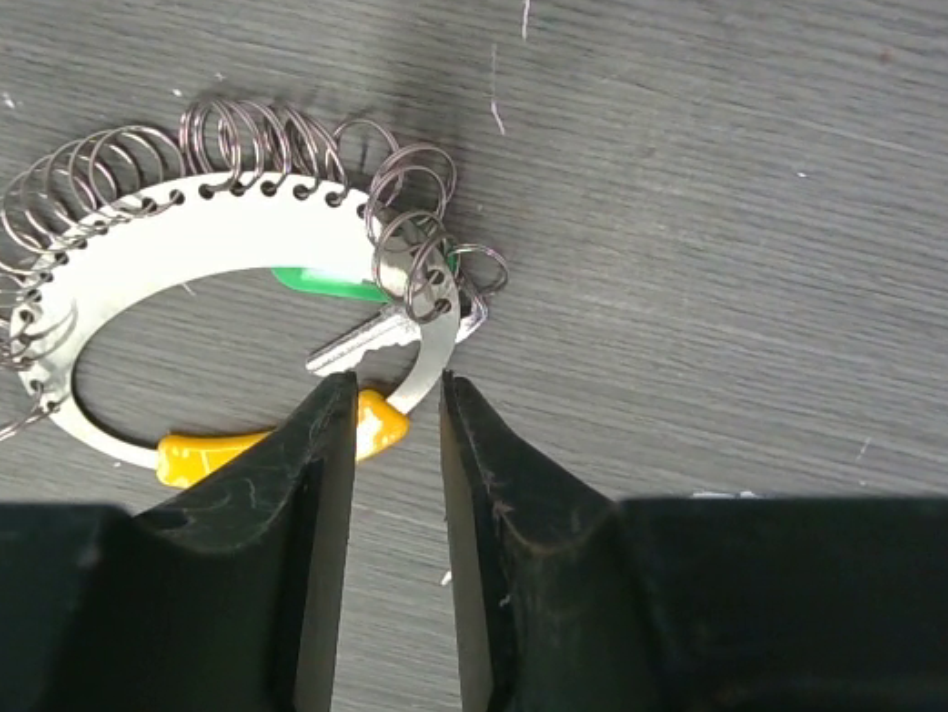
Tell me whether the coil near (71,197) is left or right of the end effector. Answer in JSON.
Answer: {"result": "left"}
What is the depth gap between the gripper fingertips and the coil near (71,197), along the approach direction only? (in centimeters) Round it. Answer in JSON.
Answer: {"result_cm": 6}
